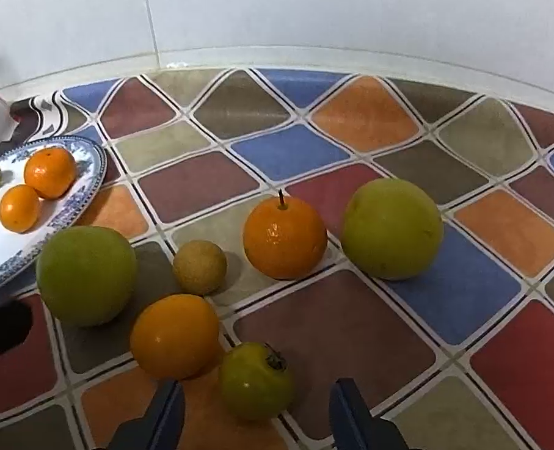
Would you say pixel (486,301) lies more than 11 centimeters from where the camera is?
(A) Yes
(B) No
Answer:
(A)
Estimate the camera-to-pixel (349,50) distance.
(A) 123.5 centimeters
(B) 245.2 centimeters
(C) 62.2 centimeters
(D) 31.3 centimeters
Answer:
(D)
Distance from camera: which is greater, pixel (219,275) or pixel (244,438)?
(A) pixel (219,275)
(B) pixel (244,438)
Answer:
(A)
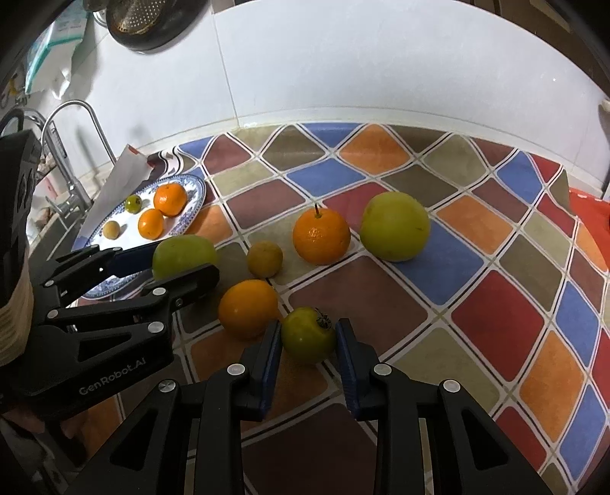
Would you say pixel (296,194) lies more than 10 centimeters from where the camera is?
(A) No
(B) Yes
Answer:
(B)
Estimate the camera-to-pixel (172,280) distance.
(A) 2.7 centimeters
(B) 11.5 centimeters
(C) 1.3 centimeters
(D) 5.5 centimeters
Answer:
(B)
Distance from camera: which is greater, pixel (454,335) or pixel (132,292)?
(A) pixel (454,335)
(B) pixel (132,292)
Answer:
(B)
